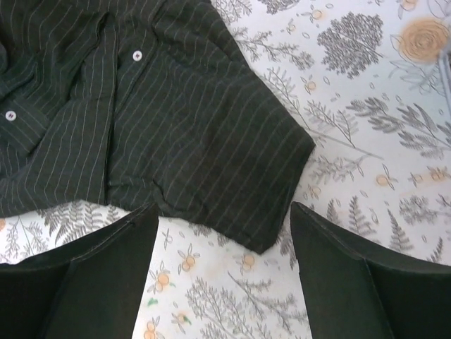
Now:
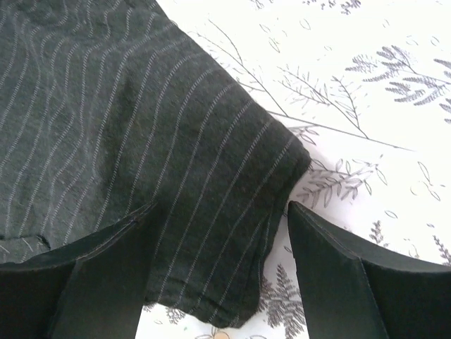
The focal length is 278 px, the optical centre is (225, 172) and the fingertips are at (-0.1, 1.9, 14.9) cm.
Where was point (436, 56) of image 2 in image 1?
[398, 107]
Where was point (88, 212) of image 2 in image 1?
[192, 163]
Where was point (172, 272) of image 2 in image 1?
[226, 213]
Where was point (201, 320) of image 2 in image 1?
[239, 244]
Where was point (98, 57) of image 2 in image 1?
[213, 85]
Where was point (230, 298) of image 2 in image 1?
[259, 234]
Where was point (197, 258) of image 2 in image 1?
[243, 207]
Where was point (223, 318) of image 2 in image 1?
[252, 244]
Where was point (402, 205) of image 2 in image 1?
[370, 188]
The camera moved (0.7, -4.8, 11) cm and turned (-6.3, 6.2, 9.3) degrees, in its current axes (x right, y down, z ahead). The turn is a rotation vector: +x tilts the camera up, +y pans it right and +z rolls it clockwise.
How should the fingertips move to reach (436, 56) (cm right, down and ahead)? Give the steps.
Same point in image 1: (398, 107)
Lens distortion: small
Corrected for the turn = (398, 107) rotated by (6.3, -6.2, -9.3) degrees = (350, 54)
Parallax in x = 350 − 436 = -86 px
Pixels from centre = 350 − 225 = 125 px
Depth = (focal length × move right − pixels from centre × move ahead) / parallax = (278 × 0.7 − 125 × 11) / (-86) = (194.6 − 1375) / (-86) = -1180.4 / (-86) = 13.7 cm
Right of the camera ≈ 10.6 cm
Down from the camera ≈ -5.8 cm
Offset = (right, down, depth) − fingertips = (10.6, -5.8, 13.7) − (-0.1, 1.9, 14.9) = (10.7, -7.7, -1.2) cm
Would the fingertips close on that exact spot? no
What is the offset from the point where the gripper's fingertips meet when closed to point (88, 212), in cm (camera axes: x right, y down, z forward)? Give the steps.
Same point in image 1: (192, 163)
Lens distortion: small
Corrected for the turn = (192, 163) rotated by (6.3, -6.2, -9.3) degrees = (157, 140)
Parallax in y = 140 − 212 = -72 px
Pixels from centre = 140 − 172 = -32 px
Depth = (focal length × move down − pixels from centre × move ahead) / parallax = (278 × (-4.8) − (-32) × 11) / (-72) = (-1334.4 − (-352)) / (-72) = -982.4 / (-72) = 13.6 cm
Right of the camera = (x − centre x) × depth / focal length = (88 − 225) × 13.6 / 278 = -6.7 cm
Down from the camera = (y − centre y) × depth / focal length = (212 − 172) × 13.6 / 278 = 2.0 cm
Offset = (right, down, depth) − fingertips = (-6.7, 2.0, 13.6) − (-0.1, 1.9, 14.9) = (-6.6, 0.1, -1.3) cm
Would the fingertips close on that exact spot? no
